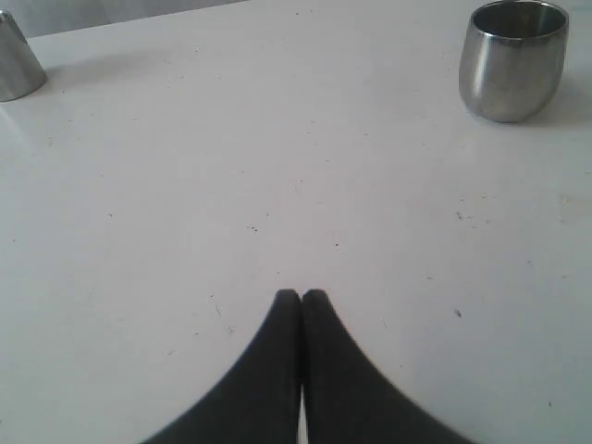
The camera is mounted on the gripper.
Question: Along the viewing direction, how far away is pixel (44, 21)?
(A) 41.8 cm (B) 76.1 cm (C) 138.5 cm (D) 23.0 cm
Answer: (B) 76.1 cm

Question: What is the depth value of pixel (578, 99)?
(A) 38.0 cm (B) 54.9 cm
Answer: (A) 38.0 cm

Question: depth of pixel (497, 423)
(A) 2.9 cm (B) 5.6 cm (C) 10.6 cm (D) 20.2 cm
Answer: (D) 20.2 cm

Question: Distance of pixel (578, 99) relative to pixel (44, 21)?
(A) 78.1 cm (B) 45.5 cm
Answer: (A) 78.1 cm

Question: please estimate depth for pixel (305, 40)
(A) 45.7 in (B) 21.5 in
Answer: (B) 21.5 in

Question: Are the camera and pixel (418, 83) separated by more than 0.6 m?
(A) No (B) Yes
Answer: (A) No

